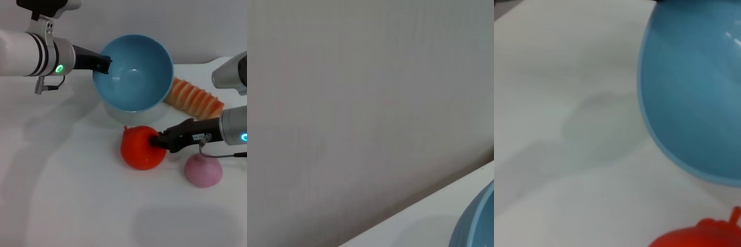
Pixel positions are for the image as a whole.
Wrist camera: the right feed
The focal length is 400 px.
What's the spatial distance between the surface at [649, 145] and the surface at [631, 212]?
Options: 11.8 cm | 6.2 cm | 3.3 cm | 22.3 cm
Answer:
6.2 cm
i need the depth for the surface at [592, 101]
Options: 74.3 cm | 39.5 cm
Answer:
39.5 cm
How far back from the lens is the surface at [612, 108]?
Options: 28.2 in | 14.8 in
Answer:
14.8 in
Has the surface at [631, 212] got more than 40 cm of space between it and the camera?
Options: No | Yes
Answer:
No
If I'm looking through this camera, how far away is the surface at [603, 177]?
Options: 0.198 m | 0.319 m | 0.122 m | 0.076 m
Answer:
0.319 m
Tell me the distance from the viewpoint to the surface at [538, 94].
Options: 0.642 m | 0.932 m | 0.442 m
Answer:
0.442 m
